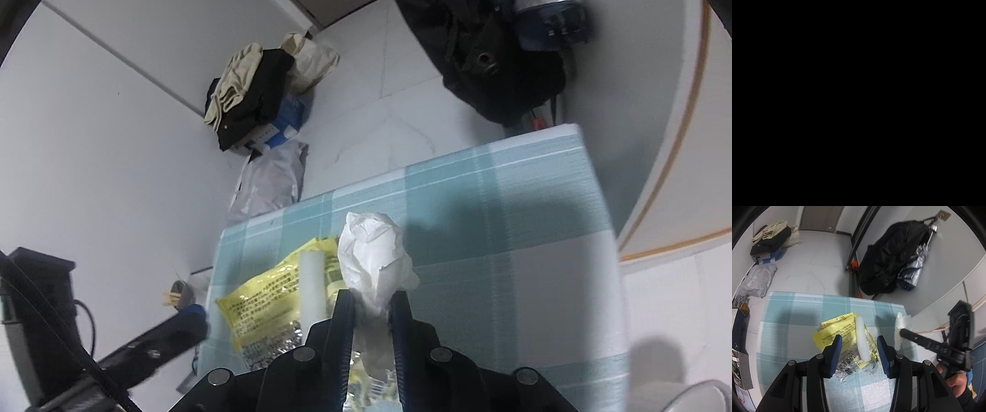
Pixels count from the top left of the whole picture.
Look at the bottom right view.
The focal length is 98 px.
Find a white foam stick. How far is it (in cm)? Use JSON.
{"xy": [861, 339], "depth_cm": 19.0}
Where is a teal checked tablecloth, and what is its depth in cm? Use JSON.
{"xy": [795, 317], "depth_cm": 18.3}
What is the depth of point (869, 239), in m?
0.763
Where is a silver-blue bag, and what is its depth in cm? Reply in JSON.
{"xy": [913, 272], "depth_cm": 29.7}
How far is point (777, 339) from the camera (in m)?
0.144
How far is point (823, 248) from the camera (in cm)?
107.5
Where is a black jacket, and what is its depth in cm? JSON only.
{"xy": [891, 258], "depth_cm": 31.8}
